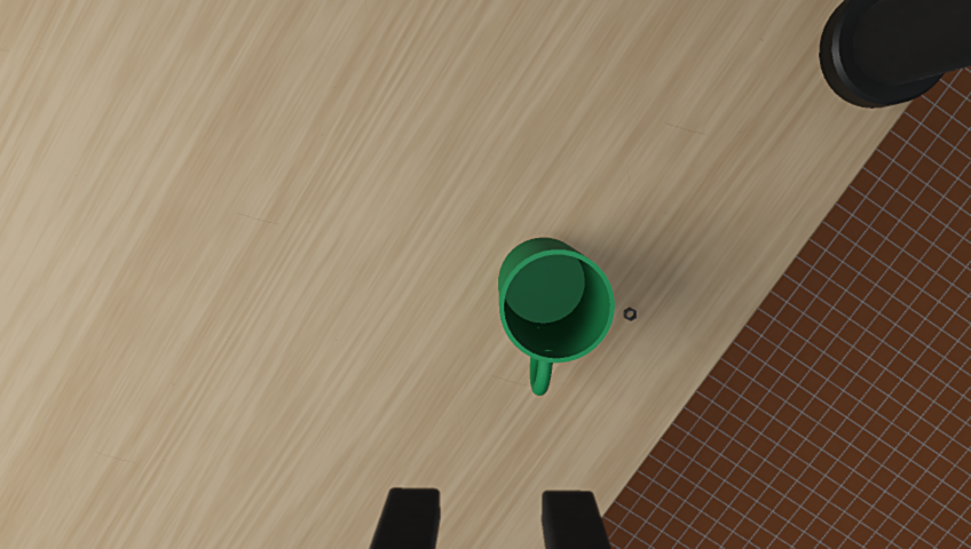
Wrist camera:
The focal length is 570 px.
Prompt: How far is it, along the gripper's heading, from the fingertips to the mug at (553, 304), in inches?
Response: 14.0

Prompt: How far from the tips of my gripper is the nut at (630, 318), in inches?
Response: 14.7

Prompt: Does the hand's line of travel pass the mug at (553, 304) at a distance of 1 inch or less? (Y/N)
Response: N

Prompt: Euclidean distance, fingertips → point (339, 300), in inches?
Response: 15.0

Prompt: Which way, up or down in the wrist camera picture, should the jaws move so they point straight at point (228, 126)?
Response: up

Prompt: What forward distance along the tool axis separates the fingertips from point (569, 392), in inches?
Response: 14.1

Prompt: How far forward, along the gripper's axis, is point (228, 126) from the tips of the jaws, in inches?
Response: 14.2

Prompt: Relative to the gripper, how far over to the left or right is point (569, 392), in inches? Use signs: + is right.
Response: +2.5

